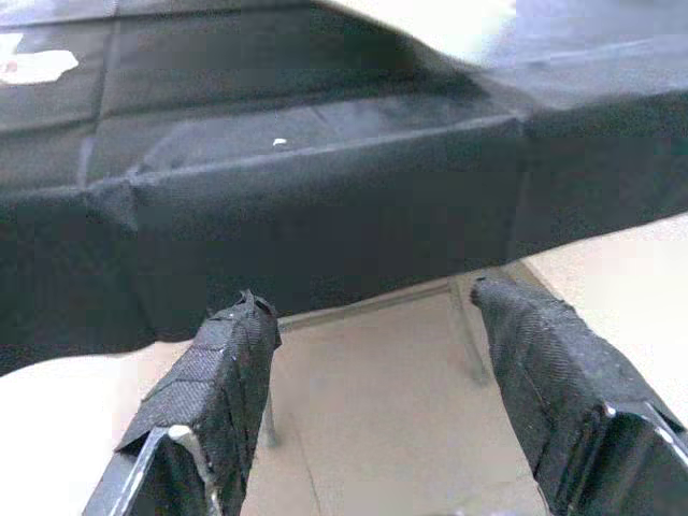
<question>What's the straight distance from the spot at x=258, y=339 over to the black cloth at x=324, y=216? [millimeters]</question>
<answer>~170 millimeters</answer>
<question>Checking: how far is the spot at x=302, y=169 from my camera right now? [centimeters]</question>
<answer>~24 centimeters</answer>
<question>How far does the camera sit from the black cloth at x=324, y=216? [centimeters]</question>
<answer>~25 centimeters</answer>
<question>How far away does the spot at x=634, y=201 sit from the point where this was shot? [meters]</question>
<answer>~0.31 meters</answer>
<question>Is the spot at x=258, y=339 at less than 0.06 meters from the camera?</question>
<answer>no</answer>
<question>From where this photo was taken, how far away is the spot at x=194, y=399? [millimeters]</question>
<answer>~64 millimeters</answer>
